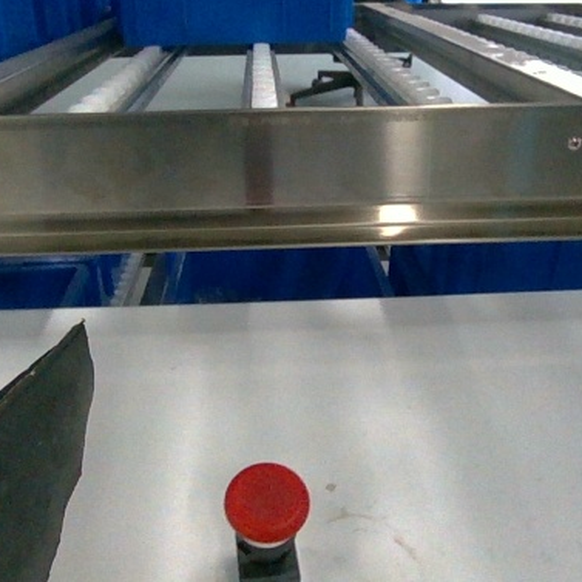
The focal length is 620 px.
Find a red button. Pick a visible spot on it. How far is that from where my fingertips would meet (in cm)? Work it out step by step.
Where the fingertips would meet: at (339, 364), depth ~ 10.0 cm
Red button: at (266, 504), depth ~ 27.4 cm
Ahead = object depth - fingertip depth = 27.4 - 10.0 = 17.4 cm
Right of the fingertips ~ -1.7 cm
Down from the fingertips ~ 10.2 cm
Total distance = sqrt(ahead**2 + right**2 + down**2) = sqrt(17.4**2 + (-1.7)**2 + 10.2**2) = 20.2 cm
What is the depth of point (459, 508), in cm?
35.0
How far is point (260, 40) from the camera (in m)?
0.89
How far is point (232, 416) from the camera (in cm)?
40.7
